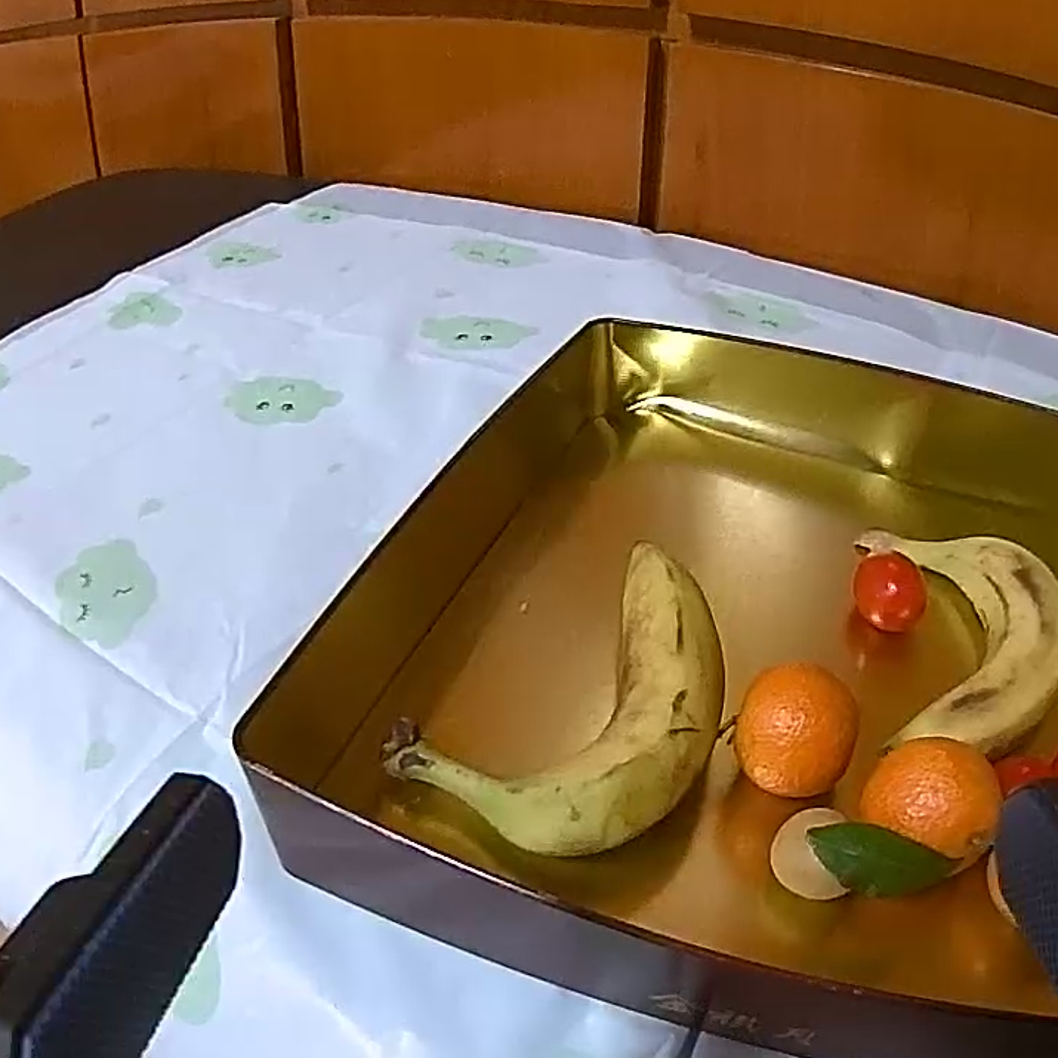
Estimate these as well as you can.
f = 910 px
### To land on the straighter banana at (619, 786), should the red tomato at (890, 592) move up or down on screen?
Down

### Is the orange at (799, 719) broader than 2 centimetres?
Yes

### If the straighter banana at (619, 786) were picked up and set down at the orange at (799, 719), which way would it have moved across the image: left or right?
Right

